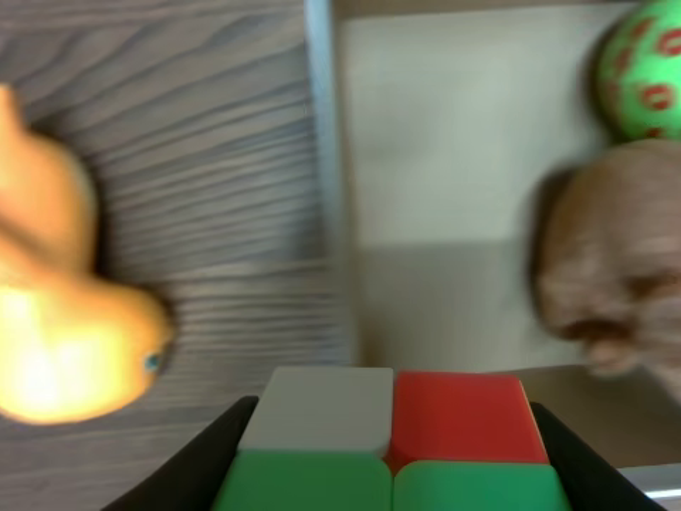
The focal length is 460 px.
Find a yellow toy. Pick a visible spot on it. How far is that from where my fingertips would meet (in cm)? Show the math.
Where the fingertips would meet: pixel (391, 420), depth: about 9.5 cm
Yellow toy: pixel (68, 331), depth: about 17.8 cm
Ahead = object depth - fingertip depth = 17.8 - 9.5 = 8.3 cm
Right of the fingertips: about -12.7 cm
Down from the fingertips: about -0.5 cm
Straight-line distance = sqrt(ahead^2 + right^2 + down^2) = sqrt(8.3^2 + (-12.7)^2 + (-0.5)^2) = 15.2 cm
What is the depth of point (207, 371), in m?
0.240
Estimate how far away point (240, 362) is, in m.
0.239
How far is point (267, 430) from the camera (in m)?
0.074
